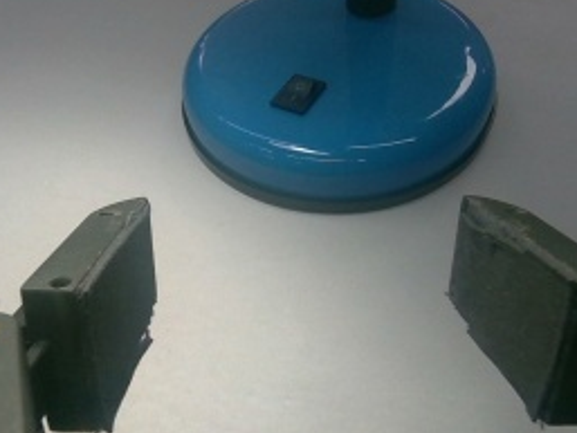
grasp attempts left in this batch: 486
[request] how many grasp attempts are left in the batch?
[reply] 486 grasp attempts
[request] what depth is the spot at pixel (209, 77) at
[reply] 21.5 centimetres
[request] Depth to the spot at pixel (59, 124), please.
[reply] 23.8 centimetres
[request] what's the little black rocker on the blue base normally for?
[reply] It's normally used to turn a device on and off.
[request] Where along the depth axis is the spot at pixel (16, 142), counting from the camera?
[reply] 23.2 centimetres
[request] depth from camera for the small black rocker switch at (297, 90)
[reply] 20.2 centimetres
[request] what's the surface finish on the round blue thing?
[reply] smooth and glossy
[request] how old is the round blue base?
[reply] Can't tell its age from the photo.
